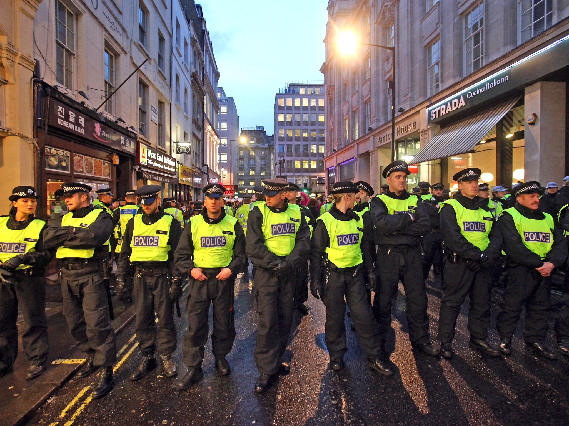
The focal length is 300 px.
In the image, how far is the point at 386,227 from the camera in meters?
3.56

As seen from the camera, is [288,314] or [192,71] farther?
[192,71]

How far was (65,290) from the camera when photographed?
11.2 ft

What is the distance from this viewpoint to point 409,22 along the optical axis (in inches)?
680

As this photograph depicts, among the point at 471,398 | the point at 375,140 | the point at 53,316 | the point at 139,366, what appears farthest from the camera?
the point at 375,140

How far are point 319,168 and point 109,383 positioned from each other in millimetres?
63946

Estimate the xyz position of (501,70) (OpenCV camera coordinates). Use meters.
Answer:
(7.57, -4.96, 10.53)

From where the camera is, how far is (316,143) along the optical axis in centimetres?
6588

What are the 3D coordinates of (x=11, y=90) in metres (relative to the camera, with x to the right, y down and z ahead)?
(-5.65, -2.53, 6.25)

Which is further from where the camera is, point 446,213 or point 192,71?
point 192,71

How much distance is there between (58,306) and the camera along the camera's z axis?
563cm

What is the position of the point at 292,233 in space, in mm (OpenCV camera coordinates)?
(97, 240, 3559)

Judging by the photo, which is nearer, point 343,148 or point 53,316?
point 53,316

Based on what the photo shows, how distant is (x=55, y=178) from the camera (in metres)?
7.98

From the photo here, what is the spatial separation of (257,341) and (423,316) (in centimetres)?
207

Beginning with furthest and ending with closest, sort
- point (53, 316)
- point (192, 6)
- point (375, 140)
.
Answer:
1. point (192, 6)
2. point (375, 140)
3. point (53, 316)

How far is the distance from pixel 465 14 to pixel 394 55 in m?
3.26

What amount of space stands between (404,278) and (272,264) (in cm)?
171

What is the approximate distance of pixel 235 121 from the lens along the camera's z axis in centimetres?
6975

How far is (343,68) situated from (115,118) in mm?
25867

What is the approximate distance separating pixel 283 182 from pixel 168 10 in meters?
19.9

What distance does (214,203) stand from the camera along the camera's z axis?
11.2 feet

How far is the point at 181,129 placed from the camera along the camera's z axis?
22.2 meters
